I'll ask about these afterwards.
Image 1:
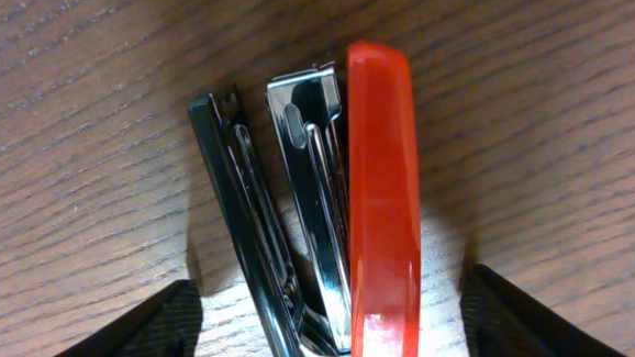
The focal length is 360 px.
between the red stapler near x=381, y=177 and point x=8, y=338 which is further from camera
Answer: Point x=8, y=338.
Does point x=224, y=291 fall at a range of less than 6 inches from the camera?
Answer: Yep.
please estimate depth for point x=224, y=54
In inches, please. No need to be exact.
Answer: Around 3 inches.
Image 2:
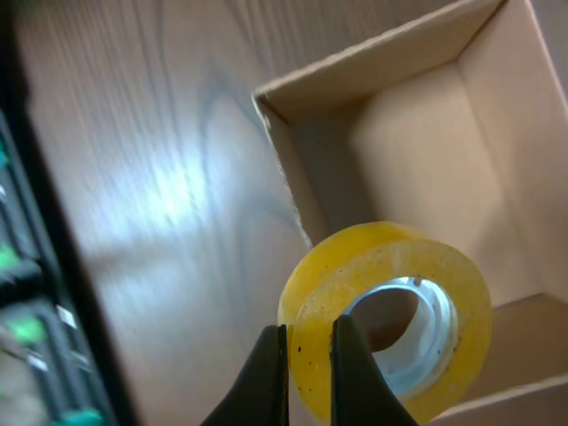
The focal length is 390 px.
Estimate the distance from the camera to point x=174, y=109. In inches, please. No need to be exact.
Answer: Around 12 inches.
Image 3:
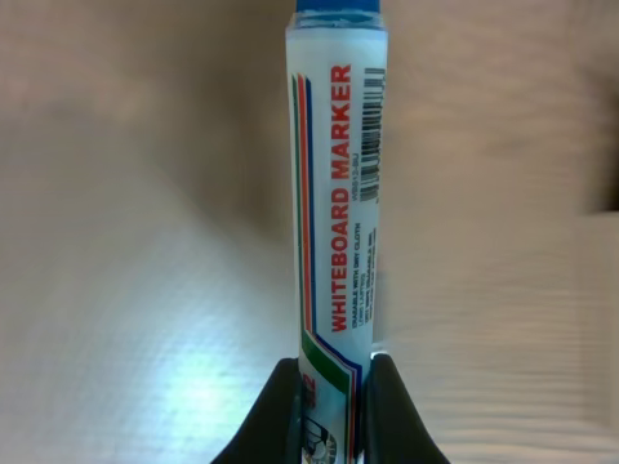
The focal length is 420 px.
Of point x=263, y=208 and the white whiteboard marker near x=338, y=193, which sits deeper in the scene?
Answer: Point x=263, y=208.
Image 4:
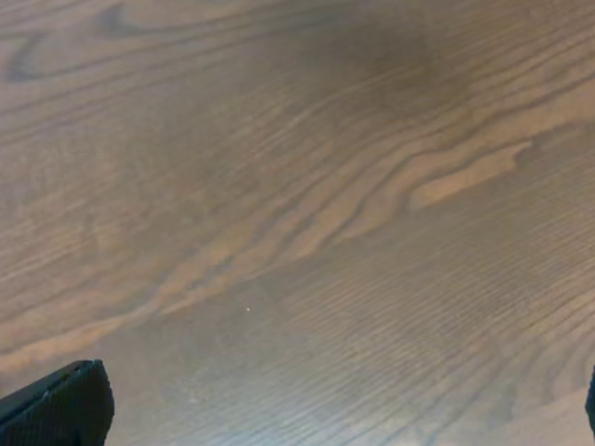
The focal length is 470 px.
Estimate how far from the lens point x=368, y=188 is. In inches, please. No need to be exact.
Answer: Around 15 inches.
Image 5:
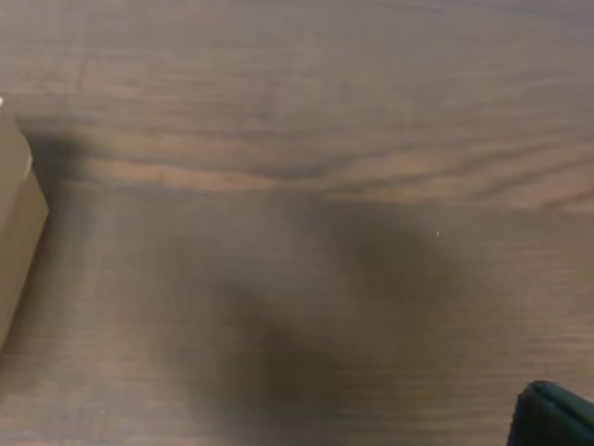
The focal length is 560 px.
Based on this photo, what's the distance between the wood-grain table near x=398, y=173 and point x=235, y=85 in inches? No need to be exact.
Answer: Around 5 inches.
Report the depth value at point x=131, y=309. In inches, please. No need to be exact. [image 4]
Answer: Around 16 inches.
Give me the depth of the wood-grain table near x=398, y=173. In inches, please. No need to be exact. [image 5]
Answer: Around 15 inches.
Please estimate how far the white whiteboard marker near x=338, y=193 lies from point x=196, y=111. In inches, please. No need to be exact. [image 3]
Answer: Around 6 inches.
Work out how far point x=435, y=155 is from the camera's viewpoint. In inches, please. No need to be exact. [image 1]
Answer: Around 3 inches.
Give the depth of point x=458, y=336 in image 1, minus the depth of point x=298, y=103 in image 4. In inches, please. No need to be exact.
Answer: -12 inches.
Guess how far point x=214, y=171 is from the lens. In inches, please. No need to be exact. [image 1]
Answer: Around 3 inches.
